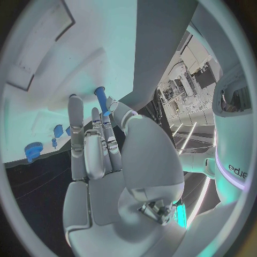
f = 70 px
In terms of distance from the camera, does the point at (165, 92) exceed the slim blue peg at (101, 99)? Yes
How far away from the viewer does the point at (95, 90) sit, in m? 0.119m
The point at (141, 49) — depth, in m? 0.096m
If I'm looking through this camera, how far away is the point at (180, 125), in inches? 154.6in
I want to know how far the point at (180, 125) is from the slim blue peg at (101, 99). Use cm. 519.5cm
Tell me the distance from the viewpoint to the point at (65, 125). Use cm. 14.1cm
